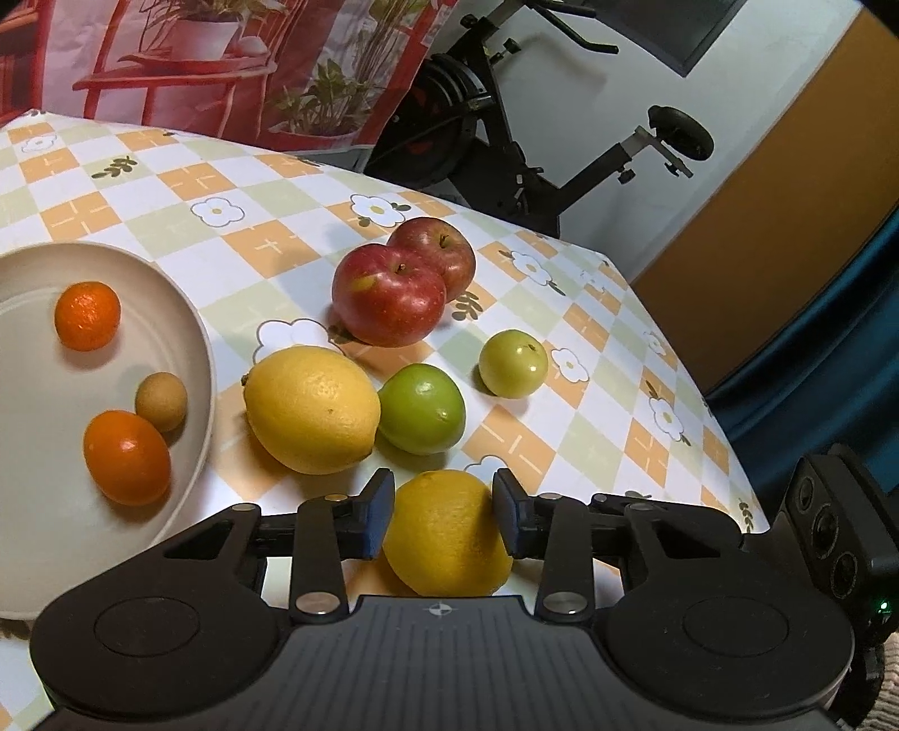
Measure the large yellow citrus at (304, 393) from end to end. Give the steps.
Real size ≈ 5.7 cm
Edge pixels: (280, 350), (346, 468)
Size in pixels = sqrt((346 - 280)^2 + (468 - 350)^2) = 135 px
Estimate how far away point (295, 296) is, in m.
0.257
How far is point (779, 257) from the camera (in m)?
0.634
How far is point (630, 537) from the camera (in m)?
0.085
